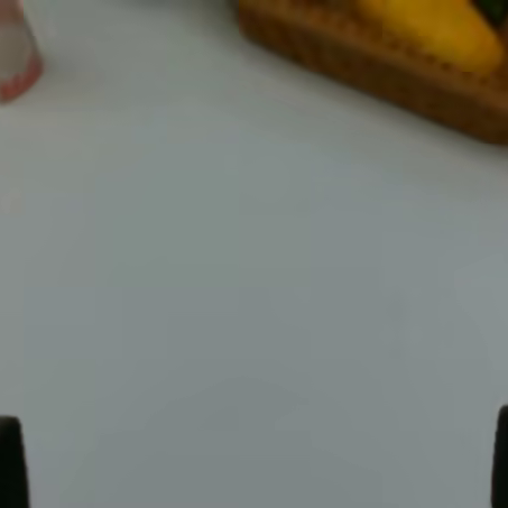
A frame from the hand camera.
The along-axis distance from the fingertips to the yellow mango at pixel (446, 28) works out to 39.5 cm.
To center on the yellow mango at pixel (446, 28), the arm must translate right.
